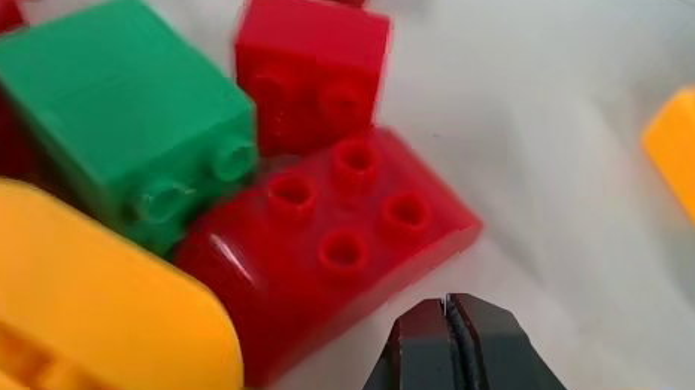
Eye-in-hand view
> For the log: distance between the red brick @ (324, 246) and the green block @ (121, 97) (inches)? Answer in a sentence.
The green block @ (121, 97) lies at a distance from the red brick @ (324, 246) of about 1.7 in.
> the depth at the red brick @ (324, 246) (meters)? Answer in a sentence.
The distance from the camera to the red brick @ (324, 246) is 0.107 m.
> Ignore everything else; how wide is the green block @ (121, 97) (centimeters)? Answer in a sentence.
To fit around the green block @ (121, 97), the fingers should spread 4.2 cm.
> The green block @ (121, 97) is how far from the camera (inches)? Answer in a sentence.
The distance between the lens and the green block @ (121, 97) is 4.0 in.
